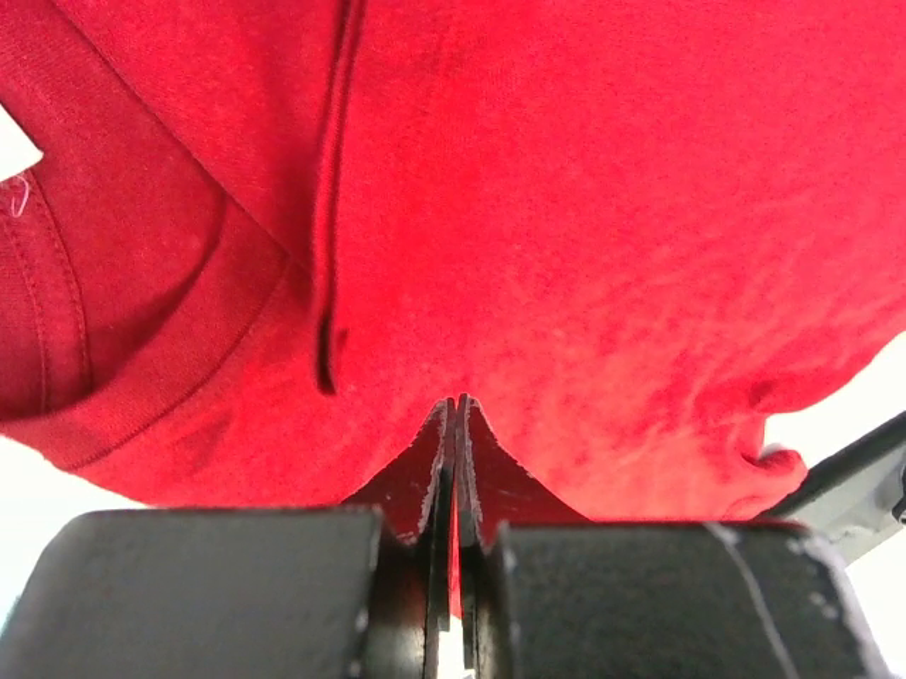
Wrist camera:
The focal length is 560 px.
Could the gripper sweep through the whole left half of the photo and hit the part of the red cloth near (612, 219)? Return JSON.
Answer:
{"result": "no"}
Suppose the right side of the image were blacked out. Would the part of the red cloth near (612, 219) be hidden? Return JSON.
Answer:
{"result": "yes"}
